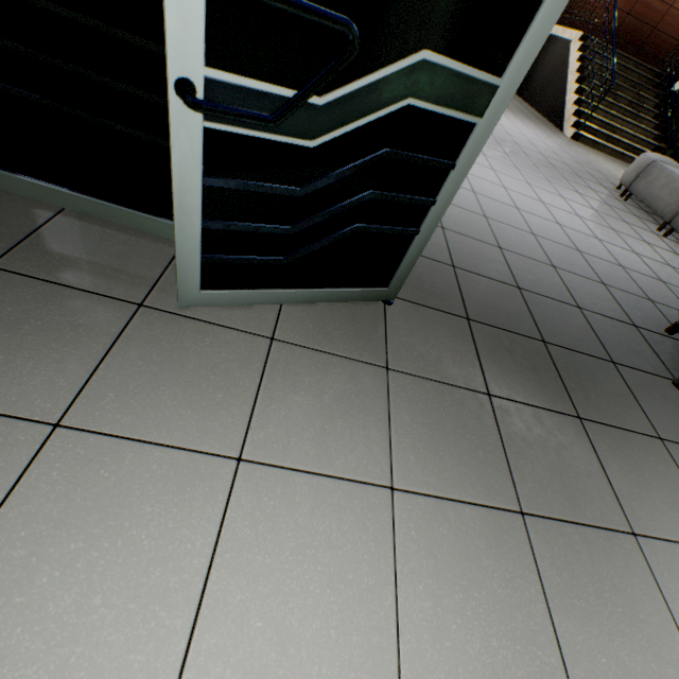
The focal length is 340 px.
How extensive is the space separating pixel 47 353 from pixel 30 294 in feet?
0.90

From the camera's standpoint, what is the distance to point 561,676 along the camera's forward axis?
92 centimetres

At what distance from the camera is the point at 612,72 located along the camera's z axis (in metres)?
7.48

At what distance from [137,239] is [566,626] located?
2084 mm

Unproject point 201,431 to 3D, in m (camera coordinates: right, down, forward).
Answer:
(-0.43, 0.28, 1.04)

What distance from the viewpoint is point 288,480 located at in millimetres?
1031

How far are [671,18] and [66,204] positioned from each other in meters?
16.6

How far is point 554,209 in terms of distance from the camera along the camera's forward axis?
3822 mm

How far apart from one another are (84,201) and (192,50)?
40.5 inches

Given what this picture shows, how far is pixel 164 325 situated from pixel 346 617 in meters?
1.08

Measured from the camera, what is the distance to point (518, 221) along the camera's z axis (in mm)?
3193

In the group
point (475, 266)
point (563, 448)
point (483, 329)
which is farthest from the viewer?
point (475, 266)

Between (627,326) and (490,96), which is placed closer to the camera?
(490,96)

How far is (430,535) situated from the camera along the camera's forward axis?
3.47 ft

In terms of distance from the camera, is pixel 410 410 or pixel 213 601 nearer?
pixel 213 601

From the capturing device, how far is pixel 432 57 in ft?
3.07

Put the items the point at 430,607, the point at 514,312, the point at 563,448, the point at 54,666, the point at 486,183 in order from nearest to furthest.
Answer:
the point at 54,666
the point at 430,607
the point at 563,448
the point at 514,312
the point at 486,183

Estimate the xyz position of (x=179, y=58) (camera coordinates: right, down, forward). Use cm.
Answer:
(-36, -63, 76)

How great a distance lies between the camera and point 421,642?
2.87ft

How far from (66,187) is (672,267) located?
5389mm

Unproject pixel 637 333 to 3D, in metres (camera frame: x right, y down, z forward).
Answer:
(2.13, -0.04, 2.43)

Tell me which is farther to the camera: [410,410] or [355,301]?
[355,301]

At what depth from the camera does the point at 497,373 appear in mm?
1659
